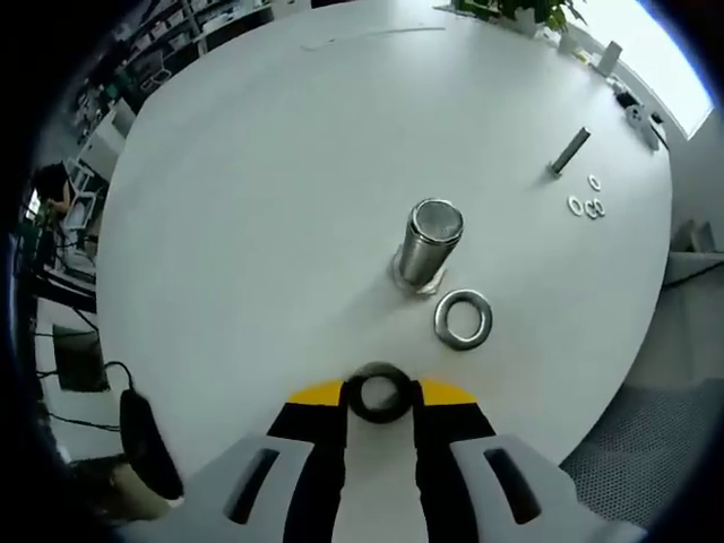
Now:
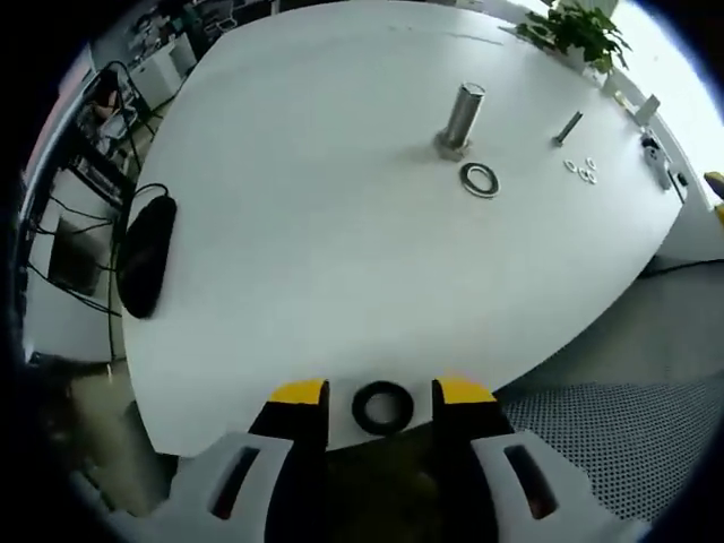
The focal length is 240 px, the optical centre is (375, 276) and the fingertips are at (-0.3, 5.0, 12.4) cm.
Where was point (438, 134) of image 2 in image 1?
[391, 261]
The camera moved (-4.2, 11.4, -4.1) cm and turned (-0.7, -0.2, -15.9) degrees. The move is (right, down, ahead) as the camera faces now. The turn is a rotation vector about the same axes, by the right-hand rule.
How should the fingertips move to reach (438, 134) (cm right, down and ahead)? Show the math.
In image 1: (391, 261)
Lens distortion: too large to triangulate
Depth by eye ≈ 16.7 cm
Right of the camera ≈ 5.1 cm
Down from the camera ≈ -11.7 cm
Offset = (right, down, depth) − fingertips = (5.1, -11.7, 16.7) − (-0.3, 5.0, 12.4) = (5.4, -16.7, 4.3) cm
Is that point where the fingertips would close? no
